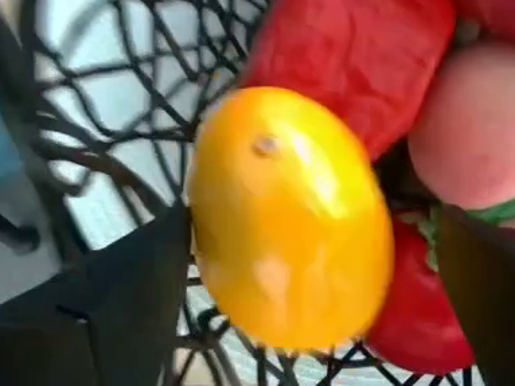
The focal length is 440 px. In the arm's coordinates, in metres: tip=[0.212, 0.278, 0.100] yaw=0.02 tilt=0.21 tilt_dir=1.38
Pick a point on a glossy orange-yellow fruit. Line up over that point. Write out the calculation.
Glossy orange-yellow fruit: at (287, 233)
Going straight down, the gripper lands at: (325, 233)
Gap right in the picture ~ -0.010 m
Gap up in the picture ~ 0.005 m
Picture right, in the arm's axes = (cos(yaw), sin(yaw)) = (cos(0.02), sin(0.02)) = (1.000, 0.020)
Picture up, in the arm's axes = (-sin(yaw), cos(yaw)) = (-0.020, 1.000)
Move = gap right * picture right + gap up * picture up = -0.010 * (1.000, 0.020) + 0.005 * (-0.020, 1.000) = (-0.010, 0.005) m
Goal = tip + move = (0.212, 0.278) + (-0.010, 0.005) = (0.202, 0.283) m
Length of the move = sqrt((-0.010)**2 + 0.005**2) = 0.011 m
Lined up already (within 0.02 m)? 0.011 < 0.02, so yes
